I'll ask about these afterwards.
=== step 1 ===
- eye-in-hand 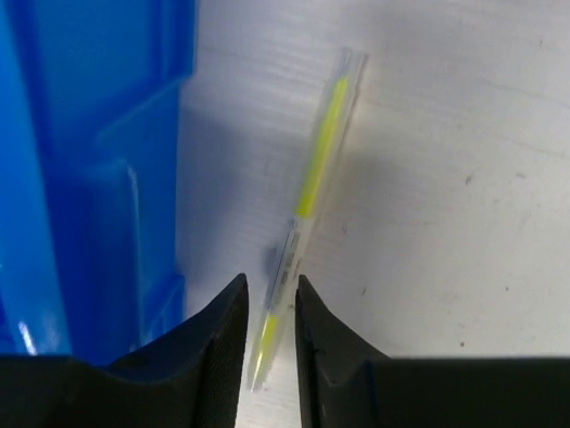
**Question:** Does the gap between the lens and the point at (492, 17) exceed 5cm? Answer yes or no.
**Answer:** Yes.

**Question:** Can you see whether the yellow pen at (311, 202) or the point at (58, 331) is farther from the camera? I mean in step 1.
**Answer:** The yellow pen at (311, 202).

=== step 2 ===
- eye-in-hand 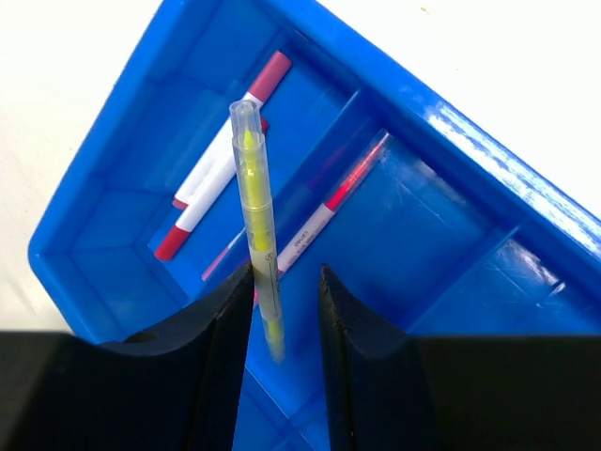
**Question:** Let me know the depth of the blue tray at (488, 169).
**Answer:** 11.6cm.

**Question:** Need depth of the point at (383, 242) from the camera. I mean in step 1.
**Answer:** 15.2cm.

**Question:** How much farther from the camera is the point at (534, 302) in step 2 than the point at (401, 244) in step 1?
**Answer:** 3.0cm.

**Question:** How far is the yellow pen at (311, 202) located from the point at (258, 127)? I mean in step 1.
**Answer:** 3.1cm.

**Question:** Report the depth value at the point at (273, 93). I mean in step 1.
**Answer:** 13.3cm.

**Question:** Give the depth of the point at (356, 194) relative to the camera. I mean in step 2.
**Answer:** 21.3cm.

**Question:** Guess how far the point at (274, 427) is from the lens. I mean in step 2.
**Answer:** 22.3cm.

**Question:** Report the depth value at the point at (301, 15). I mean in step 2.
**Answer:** 13.7cm.

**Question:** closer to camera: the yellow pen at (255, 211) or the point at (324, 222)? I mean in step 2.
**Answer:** The yellow pen at (255, 211).

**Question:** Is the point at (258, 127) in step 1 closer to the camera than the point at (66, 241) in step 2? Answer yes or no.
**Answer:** Yes.

